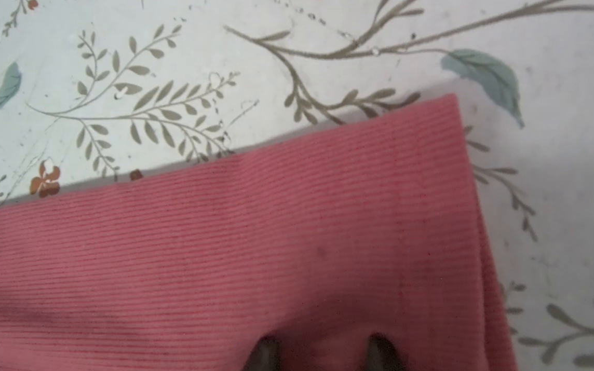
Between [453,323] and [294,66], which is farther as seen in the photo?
[294,66]

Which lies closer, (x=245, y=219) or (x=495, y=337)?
(x=495, y=337)

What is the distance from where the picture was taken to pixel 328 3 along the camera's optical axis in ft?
0.36

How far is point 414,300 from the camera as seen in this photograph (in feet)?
0.30

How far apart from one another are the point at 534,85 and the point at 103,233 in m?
0.15

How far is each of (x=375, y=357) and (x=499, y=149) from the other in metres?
0.06

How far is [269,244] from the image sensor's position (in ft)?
0.35

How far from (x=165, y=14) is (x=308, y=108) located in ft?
0.23

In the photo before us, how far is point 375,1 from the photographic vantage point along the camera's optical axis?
0.10 meters

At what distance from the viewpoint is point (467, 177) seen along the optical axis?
85mm

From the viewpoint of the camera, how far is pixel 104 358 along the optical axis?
126mm

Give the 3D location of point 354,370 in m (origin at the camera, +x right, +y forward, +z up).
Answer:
(0.016, 0.097, -0.047)

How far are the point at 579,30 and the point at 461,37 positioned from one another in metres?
0.03

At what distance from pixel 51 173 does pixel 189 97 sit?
7.1 cm

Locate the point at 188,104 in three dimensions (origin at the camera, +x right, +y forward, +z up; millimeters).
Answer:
(-39, 129, 28)

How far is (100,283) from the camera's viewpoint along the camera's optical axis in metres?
0.13

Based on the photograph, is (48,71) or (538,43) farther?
(48,71)

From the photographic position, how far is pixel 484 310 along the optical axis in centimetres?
8.6

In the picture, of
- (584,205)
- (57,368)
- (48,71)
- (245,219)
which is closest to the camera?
(584,205)

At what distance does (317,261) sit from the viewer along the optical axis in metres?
0.10

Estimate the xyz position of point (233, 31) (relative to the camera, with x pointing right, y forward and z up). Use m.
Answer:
(-0.022, 0.123, 0.052)

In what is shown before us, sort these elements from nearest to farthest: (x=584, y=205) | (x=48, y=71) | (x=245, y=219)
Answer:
(x=584, y=205) → (x=245, y=219) → (x=48, y=71)
